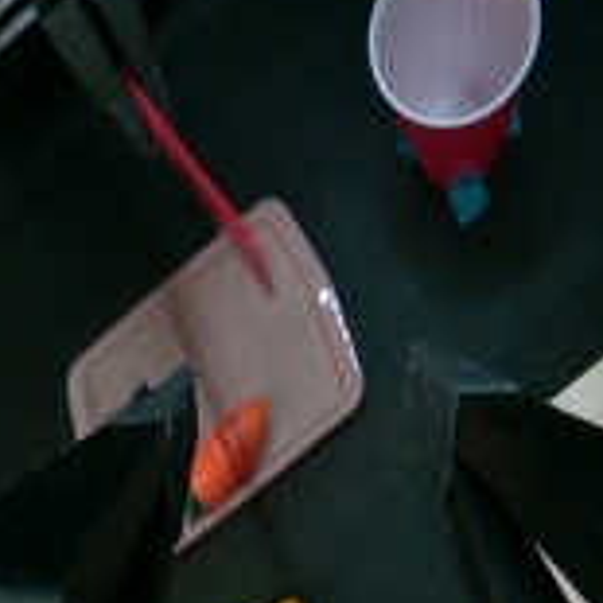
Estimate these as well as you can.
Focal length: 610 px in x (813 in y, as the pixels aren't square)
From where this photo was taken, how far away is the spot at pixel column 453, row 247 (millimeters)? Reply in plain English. 445 mm from the camera.
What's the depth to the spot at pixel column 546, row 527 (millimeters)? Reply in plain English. Looks like 88 mm.
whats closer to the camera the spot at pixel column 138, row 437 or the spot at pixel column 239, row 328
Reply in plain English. The nearer one is the spot at pixel column 138, row 437.
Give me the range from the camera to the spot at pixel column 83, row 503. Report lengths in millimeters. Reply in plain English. The spot at pixel column 83, row 503 sits about 86 mm away.
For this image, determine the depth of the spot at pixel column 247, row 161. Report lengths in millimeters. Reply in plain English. It's roughly 509 mm from the lens.
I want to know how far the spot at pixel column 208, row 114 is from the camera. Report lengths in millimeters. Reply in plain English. Roughly 532 mm.
